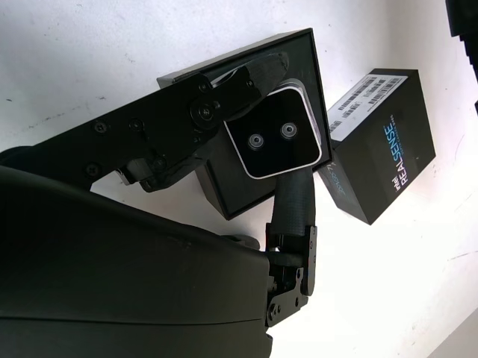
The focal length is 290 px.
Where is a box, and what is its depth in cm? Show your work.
Pixel: (382, 142)
Edge pixels: (328, 189), (422, 93)
Apparent span = √((422 − 328)² + (189 − 93)²) = 134 px
Actual span ≈ 10.4 cm
Distance = focal length × actual span / apparent span = 290 × 10.4 / 134 = 22.5 cm
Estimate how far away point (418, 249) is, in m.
0.389
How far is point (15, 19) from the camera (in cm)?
13.6
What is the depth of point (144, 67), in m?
0.167
